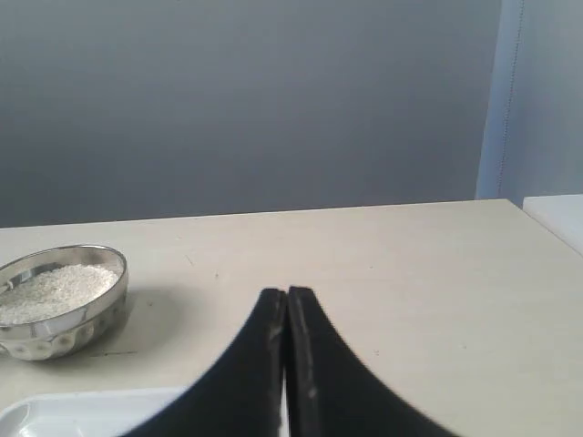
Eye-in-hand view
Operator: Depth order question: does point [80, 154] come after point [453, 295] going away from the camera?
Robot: Yes
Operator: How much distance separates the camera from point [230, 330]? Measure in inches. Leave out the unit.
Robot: 17.4
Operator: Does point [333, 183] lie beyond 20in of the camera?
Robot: Yes
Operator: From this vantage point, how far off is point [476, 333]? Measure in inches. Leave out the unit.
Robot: 16.6
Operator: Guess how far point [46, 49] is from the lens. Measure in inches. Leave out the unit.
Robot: 30.5
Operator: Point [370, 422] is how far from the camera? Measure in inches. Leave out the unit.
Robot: 2.4
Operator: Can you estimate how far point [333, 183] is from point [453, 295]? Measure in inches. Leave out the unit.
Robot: 18.4
